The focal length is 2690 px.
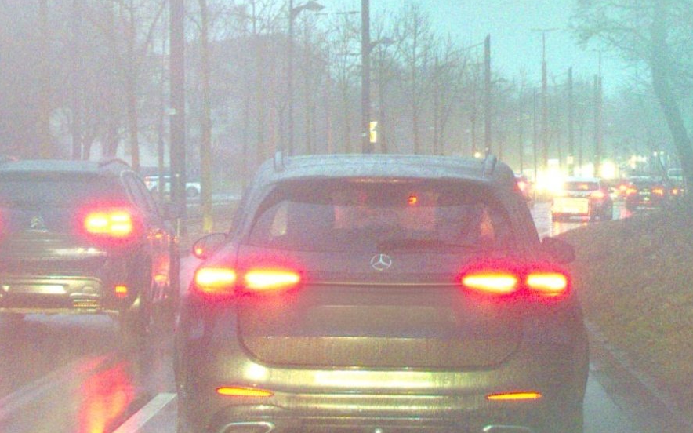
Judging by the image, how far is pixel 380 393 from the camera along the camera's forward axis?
36.8 feet

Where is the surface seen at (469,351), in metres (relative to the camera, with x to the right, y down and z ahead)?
(0.52, 0.56, 11.21)

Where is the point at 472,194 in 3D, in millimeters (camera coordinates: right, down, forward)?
(526, -88, 11230)

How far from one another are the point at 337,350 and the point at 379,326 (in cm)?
20

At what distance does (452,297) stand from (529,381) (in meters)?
0.47

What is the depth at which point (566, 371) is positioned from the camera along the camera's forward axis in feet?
36.8

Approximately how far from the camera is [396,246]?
11.2 meters

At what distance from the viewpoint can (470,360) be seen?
11.2m

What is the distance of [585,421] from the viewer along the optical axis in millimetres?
11177

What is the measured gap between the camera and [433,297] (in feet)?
36.8

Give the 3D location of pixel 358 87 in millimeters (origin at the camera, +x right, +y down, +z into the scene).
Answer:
(50, -537, 11278)

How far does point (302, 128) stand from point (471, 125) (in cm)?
71

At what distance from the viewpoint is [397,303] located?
11266 millimetres

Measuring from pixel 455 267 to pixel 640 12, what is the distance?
1.30 meters

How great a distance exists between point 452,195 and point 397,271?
397mm

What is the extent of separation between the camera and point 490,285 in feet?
36.9

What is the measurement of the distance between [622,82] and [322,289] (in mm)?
1518

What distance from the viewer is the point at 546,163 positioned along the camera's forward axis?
1121 cm
